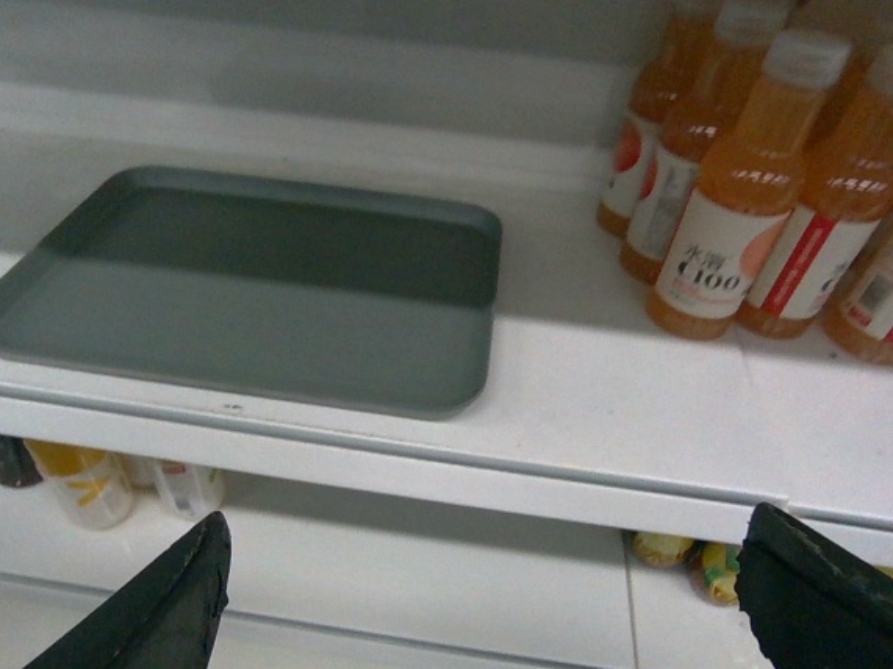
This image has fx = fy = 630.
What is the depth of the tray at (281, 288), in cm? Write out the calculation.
Physical span ~ 35.1 cm
Edge pixels: (28, 254), (491, 317)
Apparent span = sqrt((491 - 28)**2 + (317 - 254)**2) = 467 px
Depth = focal length * physical span / apparent span = 630 * 35.1 / 467 = 47.4 cm
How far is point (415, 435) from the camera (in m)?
0.378
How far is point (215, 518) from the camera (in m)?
0.100
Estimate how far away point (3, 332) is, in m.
0.416
